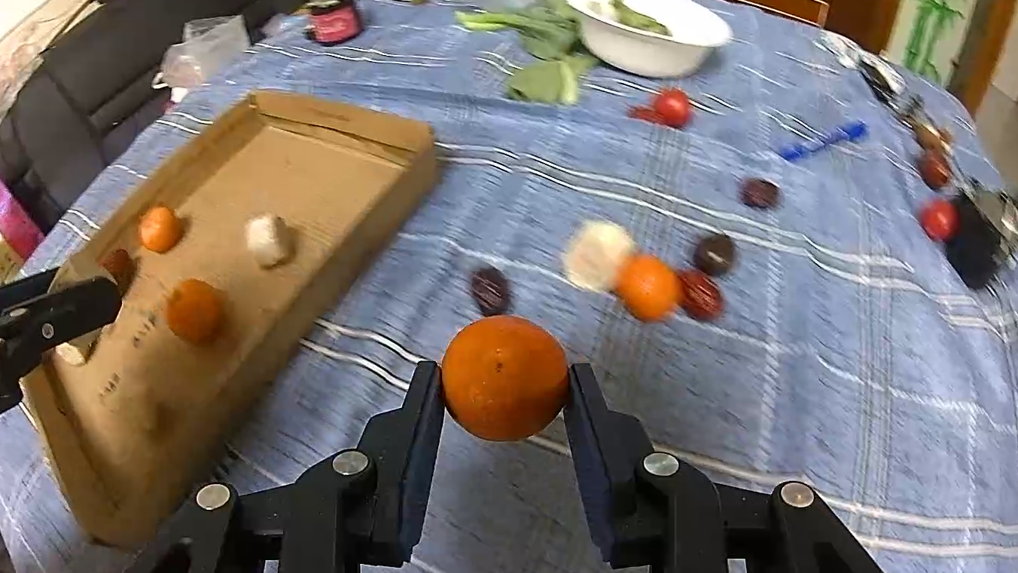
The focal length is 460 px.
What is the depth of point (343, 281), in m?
0.24
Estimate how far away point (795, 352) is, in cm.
20.2
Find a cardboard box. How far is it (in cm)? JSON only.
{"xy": [135, 426], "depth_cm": 17.6}
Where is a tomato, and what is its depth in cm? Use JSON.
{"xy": [671, 102], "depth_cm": 31.4}
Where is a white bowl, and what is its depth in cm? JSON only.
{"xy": [696, 31], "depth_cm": 36.8}
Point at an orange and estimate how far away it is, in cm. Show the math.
Location: (504, 368)
Edge pixels: (442, 378), (568, 378)
Size in the image = 568 - 442 = 126 px
Real size ≈ 3.1 cm
Depth = focal length · real size / size in the image = 460 · 3.1 / 126 = 11.3 cm
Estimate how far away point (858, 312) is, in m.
0.21
